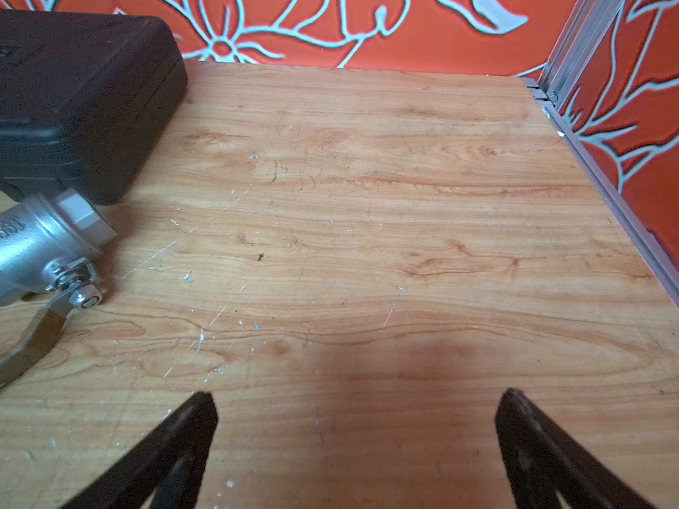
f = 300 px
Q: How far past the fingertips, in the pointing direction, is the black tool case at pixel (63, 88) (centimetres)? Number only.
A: 15.9
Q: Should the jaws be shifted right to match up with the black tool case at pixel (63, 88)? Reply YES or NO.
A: NO.
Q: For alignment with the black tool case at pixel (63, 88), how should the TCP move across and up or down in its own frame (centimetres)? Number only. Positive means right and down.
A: [-20.1, -8.2]
